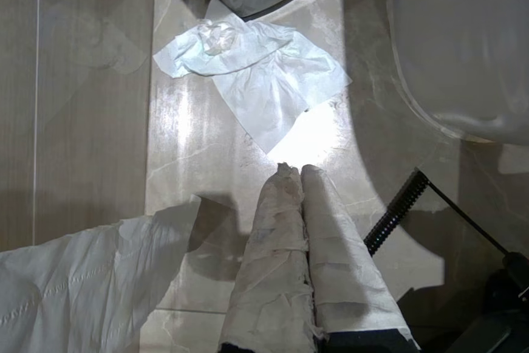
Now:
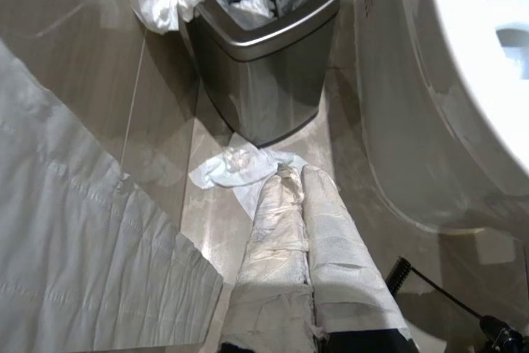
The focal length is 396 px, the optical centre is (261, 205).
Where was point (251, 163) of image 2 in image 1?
[237, 43]
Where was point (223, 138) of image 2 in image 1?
[198, 3]
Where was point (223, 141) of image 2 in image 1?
[197, 8]
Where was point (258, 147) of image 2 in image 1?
[245, 19]
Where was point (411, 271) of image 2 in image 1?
[427, 186]
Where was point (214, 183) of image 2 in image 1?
[188, 70]
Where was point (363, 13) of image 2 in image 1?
out of view
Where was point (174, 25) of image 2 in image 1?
out of view
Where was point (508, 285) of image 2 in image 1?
out of view
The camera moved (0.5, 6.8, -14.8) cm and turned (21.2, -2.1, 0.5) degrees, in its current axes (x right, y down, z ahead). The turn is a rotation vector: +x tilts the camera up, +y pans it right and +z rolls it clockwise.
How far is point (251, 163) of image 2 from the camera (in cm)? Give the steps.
Same point in image 1: (237, 43)
Lens distortion: small
Without the rotation = (237, 43) rotated by (-21.2, 2.1, -0.5) degrees = (252, 198)
Disparity in y = 198 - 163 = 35 px
Pixels from centre = 198 - 205 = -7 px
Depth = (focal length * move down - pixels from centre * move ahead) / disparity = (396 * 6.8 - (-7) * (-14.8)) / 35 = (2692.8 - 103.6) / 35 = 2589.2 / 35 = 74.0 cm
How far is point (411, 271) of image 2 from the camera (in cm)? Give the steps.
Same point in image 1: (427, 186)
Lens distortion: small
Without the rotation = (427, 186) rotated by (-21.2, 2.1, -0.5) degrees = (454, 336)
Disparity in y = 336 - 271 = 65 px
Pixels from centre = 336 - 205 = 131 px
Depth = (focal length * move down - pixels from centre * move ahead) / disparity = (396 * 6.8 - 131 * (-14.8)) / 65 = (2692.8 - (-1938.8)) / 65 = 4631.6 / 65 = 71.3 cm
